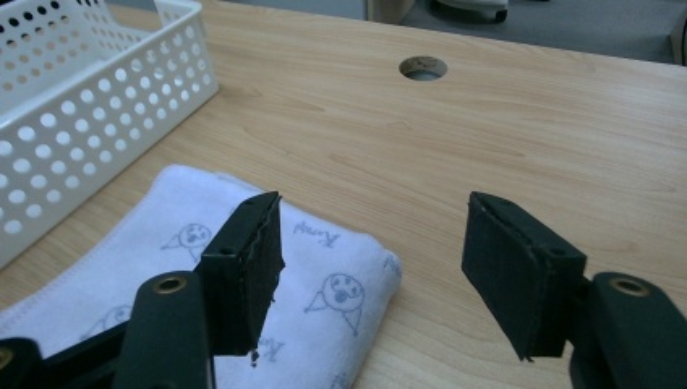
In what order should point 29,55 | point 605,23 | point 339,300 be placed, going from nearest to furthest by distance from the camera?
point 339,300
point 29,55
point 605,23

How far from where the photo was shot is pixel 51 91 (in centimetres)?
38.8

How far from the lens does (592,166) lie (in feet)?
0.856

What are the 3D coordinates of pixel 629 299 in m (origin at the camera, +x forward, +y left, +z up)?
(0.061, -0.050, -0.018)

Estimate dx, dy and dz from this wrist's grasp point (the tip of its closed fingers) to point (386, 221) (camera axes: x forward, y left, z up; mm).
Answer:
(129, -21, -12)

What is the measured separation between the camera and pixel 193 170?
24.4 cm

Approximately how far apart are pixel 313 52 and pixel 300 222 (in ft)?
0.891

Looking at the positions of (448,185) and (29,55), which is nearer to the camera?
(448,185)

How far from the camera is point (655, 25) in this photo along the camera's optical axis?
1.489 meters

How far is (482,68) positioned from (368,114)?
0.135 meters

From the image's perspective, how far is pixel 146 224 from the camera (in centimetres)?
22.1

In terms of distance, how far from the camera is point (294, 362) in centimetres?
15.7

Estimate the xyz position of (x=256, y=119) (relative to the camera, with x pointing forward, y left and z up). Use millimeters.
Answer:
(328, 80, 70)

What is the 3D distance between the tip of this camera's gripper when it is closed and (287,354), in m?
0.088

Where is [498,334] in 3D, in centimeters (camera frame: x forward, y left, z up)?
(18.8, -8.3, -7.5)

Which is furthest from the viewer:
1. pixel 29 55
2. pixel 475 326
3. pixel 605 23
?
pixel 605 23

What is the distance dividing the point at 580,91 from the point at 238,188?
12.35 inches

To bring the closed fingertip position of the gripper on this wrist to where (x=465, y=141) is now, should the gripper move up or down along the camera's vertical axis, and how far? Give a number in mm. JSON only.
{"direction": "up", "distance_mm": 49}

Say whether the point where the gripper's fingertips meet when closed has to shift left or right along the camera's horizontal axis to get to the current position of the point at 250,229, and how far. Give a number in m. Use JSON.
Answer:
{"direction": "left", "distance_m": 0.029}

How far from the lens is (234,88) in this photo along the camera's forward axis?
14.39 inches

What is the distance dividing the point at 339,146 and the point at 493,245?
0.220m

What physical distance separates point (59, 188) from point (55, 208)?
0.015 meters

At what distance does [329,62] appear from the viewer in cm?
38.6

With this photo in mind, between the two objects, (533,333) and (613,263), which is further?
(613,263)

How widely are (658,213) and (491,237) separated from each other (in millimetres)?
225

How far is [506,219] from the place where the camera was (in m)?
0.083

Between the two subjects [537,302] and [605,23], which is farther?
[605,23]
